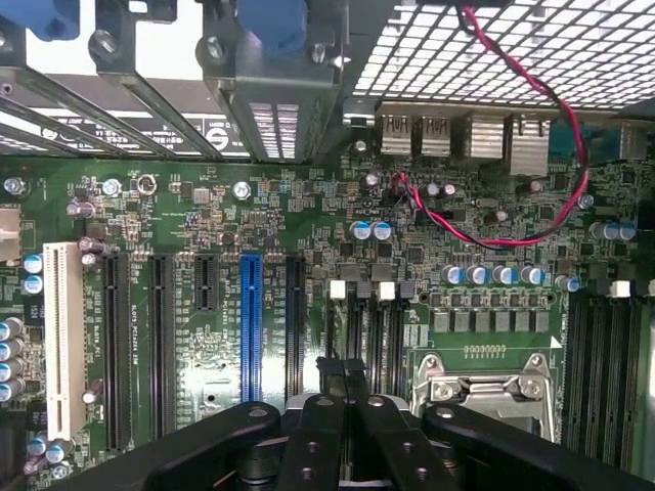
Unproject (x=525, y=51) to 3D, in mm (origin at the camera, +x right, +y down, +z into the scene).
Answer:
(55, -55, 110)

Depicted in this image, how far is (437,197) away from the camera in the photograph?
0.192 m

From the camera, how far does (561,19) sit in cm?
9.3

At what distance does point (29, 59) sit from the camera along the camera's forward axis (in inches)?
3.07

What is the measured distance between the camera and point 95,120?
118 mm

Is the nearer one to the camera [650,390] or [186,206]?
[186,206]

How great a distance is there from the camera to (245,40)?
0.078m

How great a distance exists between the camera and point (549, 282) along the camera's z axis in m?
0.204

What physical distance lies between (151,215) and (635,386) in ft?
0.848

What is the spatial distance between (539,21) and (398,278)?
124 millimetres

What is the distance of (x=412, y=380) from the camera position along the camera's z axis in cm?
19.9

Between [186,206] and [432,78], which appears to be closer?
[432,78]

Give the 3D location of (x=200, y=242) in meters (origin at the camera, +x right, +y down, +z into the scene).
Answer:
(-0.059, -0.003, 0.187)

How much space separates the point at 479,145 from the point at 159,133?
124 mm

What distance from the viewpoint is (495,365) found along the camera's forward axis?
0.668ft

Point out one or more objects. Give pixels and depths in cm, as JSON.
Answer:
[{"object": "green motherboard", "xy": [255, 215], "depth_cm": 18.9}]

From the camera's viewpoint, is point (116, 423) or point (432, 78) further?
point (116, 423)

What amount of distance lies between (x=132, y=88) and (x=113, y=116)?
30 mm
